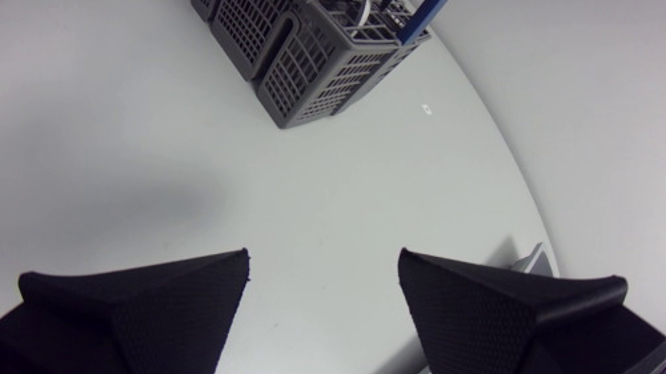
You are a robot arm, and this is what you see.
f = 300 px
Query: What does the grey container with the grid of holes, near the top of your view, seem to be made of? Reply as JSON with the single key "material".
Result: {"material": "plastic"}
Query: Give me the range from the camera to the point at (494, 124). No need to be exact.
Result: 598 mm.
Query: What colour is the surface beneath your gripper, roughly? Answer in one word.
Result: White
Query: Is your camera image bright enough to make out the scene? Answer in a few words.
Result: Yes, it's well lit.
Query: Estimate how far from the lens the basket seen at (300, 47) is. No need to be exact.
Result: 219 mm.
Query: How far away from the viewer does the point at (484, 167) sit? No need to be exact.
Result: 480 mm.
